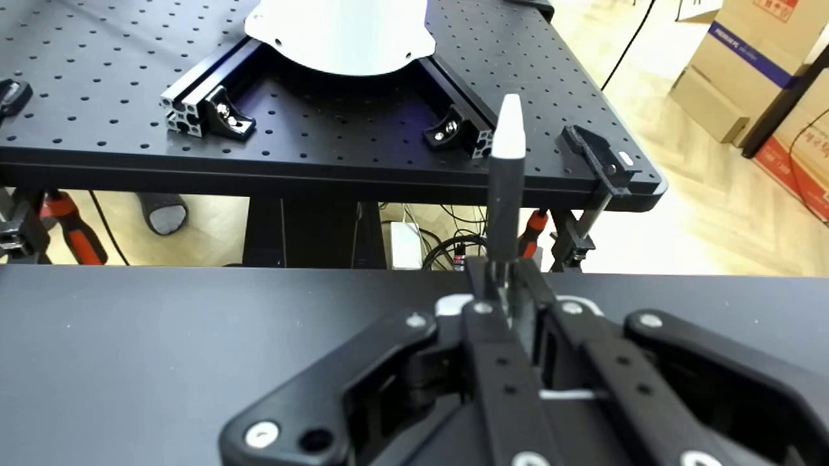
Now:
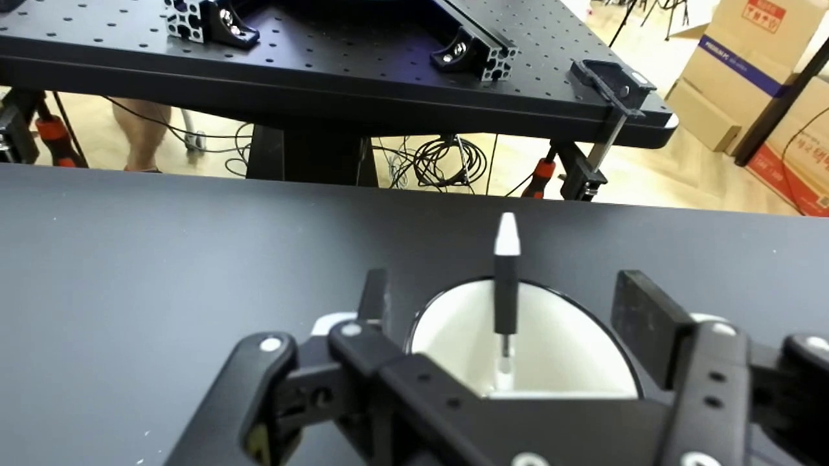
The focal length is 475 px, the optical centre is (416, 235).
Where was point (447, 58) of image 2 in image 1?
[438, 136]
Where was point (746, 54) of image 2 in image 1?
[756, 43]
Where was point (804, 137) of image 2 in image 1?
[813, 131]
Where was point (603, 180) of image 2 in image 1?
[592, 246]
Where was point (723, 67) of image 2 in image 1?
[732, 55]
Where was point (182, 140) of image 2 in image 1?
hidden
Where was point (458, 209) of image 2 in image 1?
[448, 289]
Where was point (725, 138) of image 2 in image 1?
[732, 130]
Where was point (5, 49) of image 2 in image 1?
[14, 158]
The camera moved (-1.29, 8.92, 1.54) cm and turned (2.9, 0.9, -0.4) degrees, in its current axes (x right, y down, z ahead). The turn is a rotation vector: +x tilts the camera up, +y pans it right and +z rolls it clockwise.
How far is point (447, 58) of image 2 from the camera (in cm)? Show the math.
In image 1: (438, 136)
Lens distortion: small
Corrected for the turn = (438, 136) rotated by (-2.9, -0.9, 0.4) degrees = (431, 161)
Parallax in y = 161 - 58 = 103 px
Pixels from centre = 161 - 235 = -74 px
Depth = (focal length * move down - pixels from centre * move ahead) / parallax = (475 * 8.92 - (-74) * 1.54) / 103 = (4237 - (-113.96)) / 103 = 4350.96 / 103 = 42.2 cm
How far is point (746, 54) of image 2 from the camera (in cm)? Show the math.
In image 1: (756, 43)
Lens distortion: small
Corrected for the turn = (756, 43) rotated by (-2.9, -0.9, 0.4) degrees = (740, 75)
Parallax in y = 75 - 54 = 21 px
Pixels from centre = 75 - 235 = -160 px
Depth = (focal length * move down - pixels from centre * move ahead) / parallax = (475 * 8.92 - (-160) * 1.54) / 21 = (4237 - (-246.4)) / 21 = 4483.4 / 21 = 213.5 cm
